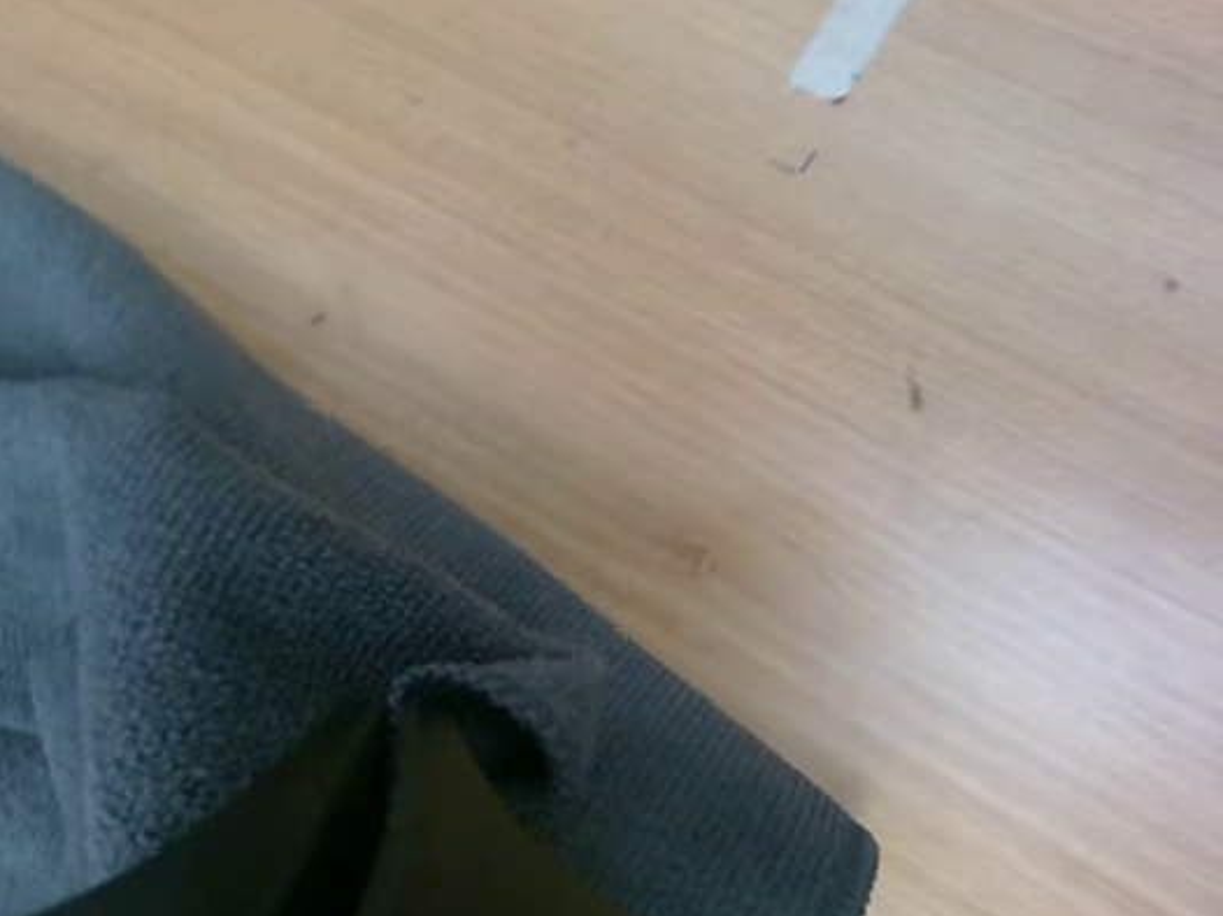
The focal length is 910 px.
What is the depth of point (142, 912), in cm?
6.5
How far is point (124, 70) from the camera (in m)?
0.21
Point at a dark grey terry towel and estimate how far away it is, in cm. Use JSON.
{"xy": [31, 677], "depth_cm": 19.0}
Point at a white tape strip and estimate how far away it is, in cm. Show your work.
Position in the image: (828, 61)
Endpoints: (832, 5), (884, 36)
Apparent size = √((884 - 832)² + (36 - 5)²) = 61 px
True size ≈ 1.2 cm
Depth = focal length × true size / apparent size = 910 × 1.2 / 61 = 17.9 cm
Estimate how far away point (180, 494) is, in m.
0.14
